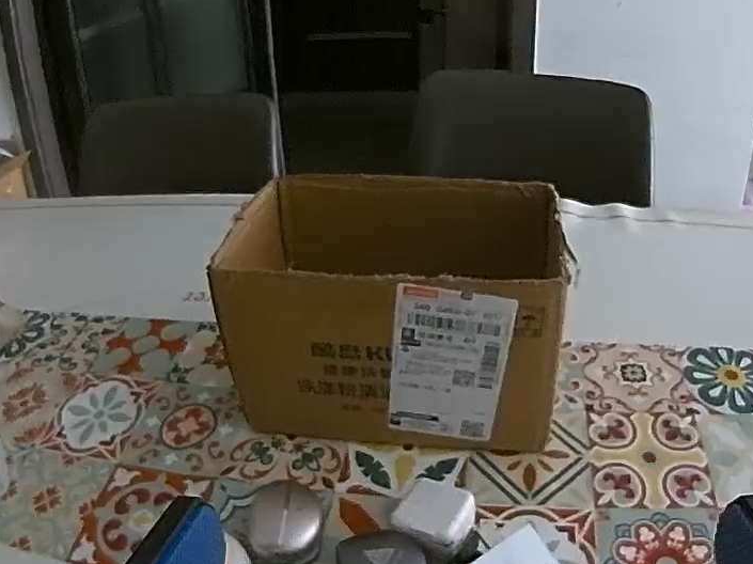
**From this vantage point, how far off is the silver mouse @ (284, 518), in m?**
Close to 0.406 m.

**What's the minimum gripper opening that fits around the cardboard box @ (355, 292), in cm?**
Probably around 23.6 cm.

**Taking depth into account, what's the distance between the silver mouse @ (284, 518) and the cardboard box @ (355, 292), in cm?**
15.5 cm or so.

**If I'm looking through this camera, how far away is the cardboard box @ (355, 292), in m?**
About 0.415 m.

